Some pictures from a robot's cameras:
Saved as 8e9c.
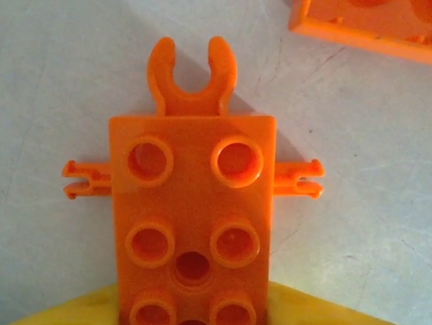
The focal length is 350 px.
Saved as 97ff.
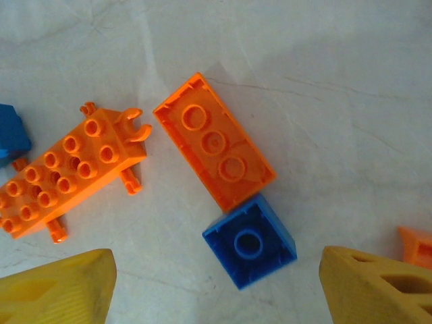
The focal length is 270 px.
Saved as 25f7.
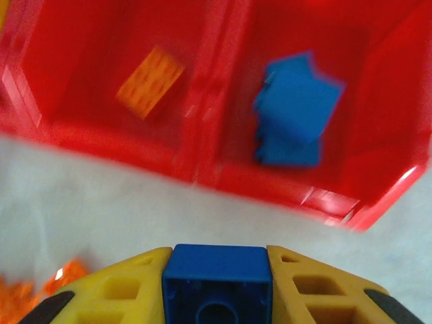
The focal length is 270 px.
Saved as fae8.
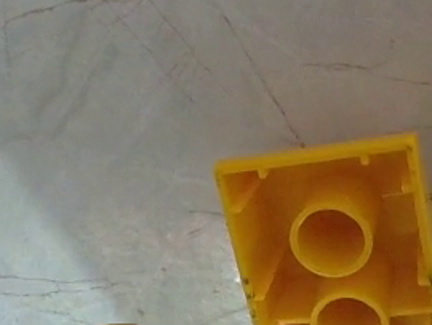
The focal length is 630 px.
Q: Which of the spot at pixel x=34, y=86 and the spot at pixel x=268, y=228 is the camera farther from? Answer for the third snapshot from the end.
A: The more distant is the spot at pixel x=34, y=86.
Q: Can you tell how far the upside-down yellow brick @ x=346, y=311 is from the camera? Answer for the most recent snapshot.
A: Looks like 10.7 centimetres.
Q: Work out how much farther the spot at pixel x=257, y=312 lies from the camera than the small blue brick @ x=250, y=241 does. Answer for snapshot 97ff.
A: It's 2.1 centimetres deeper.
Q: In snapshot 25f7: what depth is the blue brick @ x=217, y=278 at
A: About 7.0 centimetres from the camera.
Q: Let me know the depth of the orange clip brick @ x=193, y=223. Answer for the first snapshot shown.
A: Roughly 6.8 centimetres from the viewpoint.
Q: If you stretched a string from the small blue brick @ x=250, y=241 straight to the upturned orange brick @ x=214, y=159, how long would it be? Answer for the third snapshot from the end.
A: That's roughly 4.3 centimetres.
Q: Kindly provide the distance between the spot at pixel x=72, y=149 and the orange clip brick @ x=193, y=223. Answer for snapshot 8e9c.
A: Roughly 3.8 centimetres in a straight line.
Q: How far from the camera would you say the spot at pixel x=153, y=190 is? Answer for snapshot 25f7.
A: Looks like 22.0 centimetres.
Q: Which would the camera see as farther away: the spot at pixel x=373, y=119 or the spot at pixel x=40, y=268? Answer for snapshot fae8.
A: The spot at pixel x=40, y=268 is farther.
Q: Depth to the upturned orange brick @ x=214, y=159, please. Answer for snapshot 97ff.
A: Roughly 13.3 centimetres from the viewpoint.
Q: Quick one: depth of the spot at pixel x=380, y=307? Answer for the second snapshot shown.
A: 6.2 centimetres from the camera.
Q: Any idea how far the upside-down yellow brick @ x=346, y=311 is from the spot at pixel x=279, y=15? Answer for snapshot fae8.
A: Around 5.3 centimetres.
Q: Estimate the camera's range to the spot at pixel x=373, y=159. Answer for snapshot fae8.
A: 9.7 centimetres.
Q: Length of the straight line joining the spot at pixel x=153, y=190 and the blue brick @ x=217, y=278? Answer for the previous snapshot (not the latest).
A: That's roughly 15.9 centimetres.
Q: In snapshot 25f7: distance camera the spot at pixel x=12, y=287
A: I'd say 21.0 centimetres.
